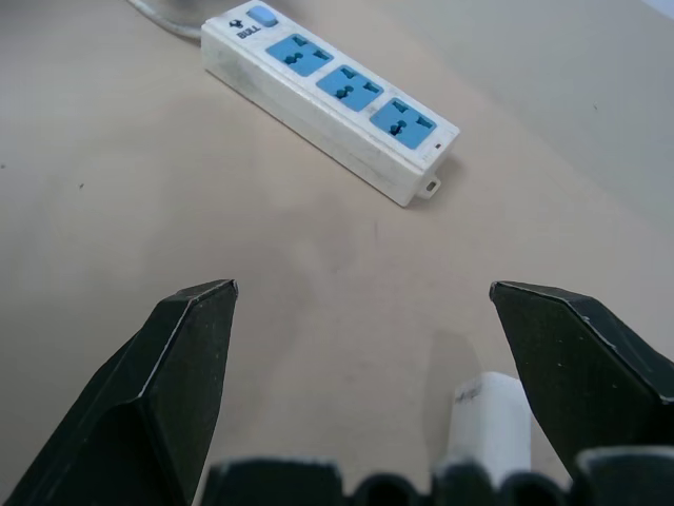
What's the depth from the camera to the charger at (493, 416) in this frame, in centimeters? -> 16.9 centimeters
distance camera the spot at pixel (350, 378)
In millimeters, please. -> 199 millimeters
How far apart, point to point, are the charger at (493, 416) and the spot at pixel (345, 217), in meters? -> 0.132 meters
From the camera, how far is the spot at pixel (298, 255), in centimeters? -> 22.8 centimeters
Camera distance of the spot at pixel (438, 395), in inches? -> 8.1 inches
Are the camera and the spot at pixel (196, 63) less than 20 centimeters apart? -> No
